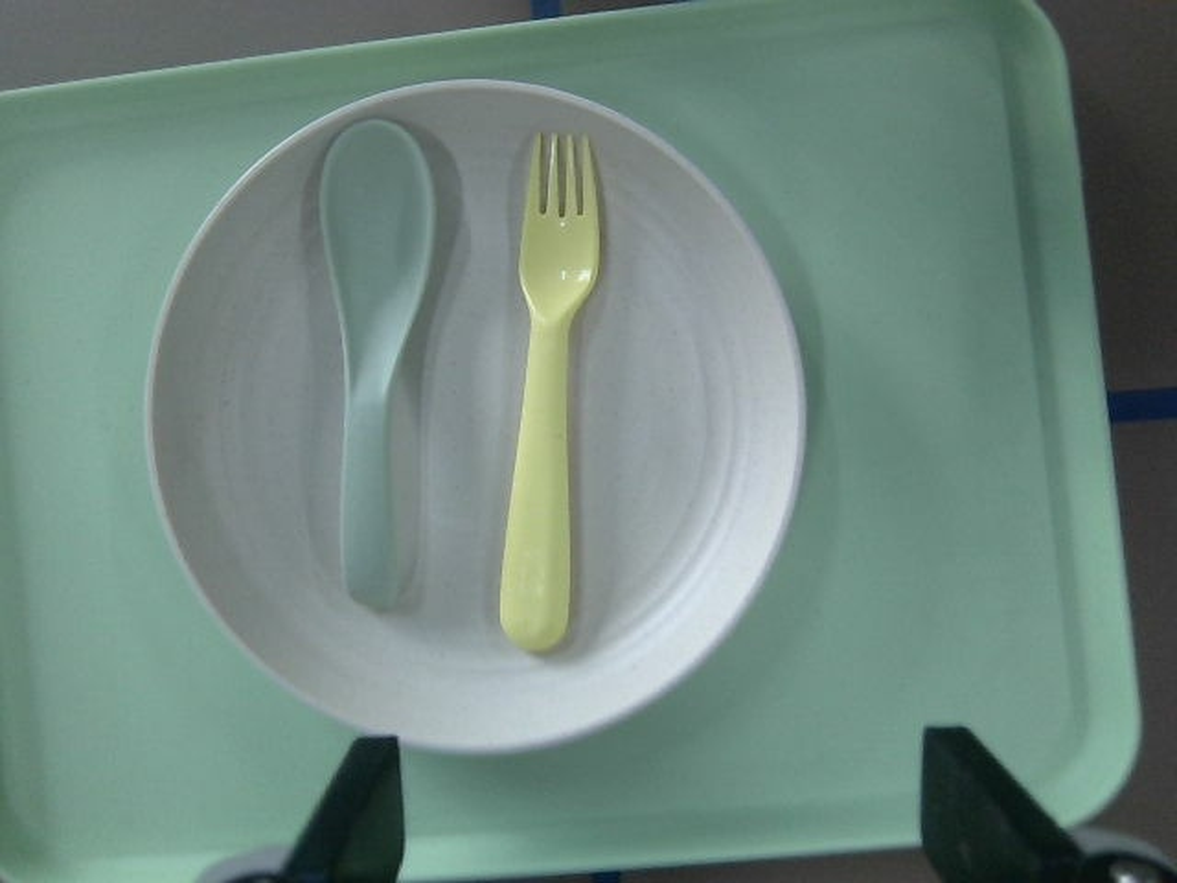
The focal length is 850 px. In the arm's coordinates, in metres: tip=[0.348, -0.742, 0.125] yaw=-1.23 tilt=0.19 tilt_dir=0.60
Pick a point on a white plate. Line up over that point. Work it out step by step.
White plate: pixel (688, 409)
Where the gripper would land: (652, 658)
Error right in the image ≈ 0.014 m
Error up in the image ≈ 0.077 m
Image right, in the arm's axes = (cos(yaw), sin(yaw)) = (cos(-1.23), sin(-1.23)) = (0.334, -0.942)
Image up, in the arm's axes = (-sin(yaw), cos(yaw)) = (0.942, 0.334)
Move = error right * image right + error up * image up = 0.014 * (0.334, -0.942) + 0.077 * (0.942, 0.334) = (0.077, 0.013) m
New position = tip + move = (0.348, -0.742) + (0.077, 0.013) = (0.425, -0.729) m
Distance to move = sqrt(0.077^2 + 0.013^2) = 0.078 m
Lined up before moving (within 0.02 m)? 0.078 >= 0.02, so no
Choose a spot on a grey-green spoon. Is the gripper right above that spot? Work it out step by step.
Grey-green spoon: pixel (377, 212)
Where the gripper would land: (652, 658)
Error right in the image ≈ -0.083 m
Error up in the image ≈ 0.141 m
Image right, in the arm's axes = (cos(yaw), sin(yaw)) = (cos(-1.23), sin(-1.23)) = (0.334, -0.942)
Image up, in the arm's axes = (-sin(yaw), cos(yaw)) = (0.942, 0.334)
Move = error right * image right + error up * image up = -0.083 * (0.334, -0.942) + 0.141 * (0.942, 0.334) = (0.105, 0.125) m
New position = tip + move = (0.348, -0.742) + (0.105, 0.125) = (0.453, -0.617) m
Distance to move = sqrt(0.105^2 + 0.125^2) = 0.163 m
Lined up (within 0.02 m)? 0.163 >= 0.02, so no
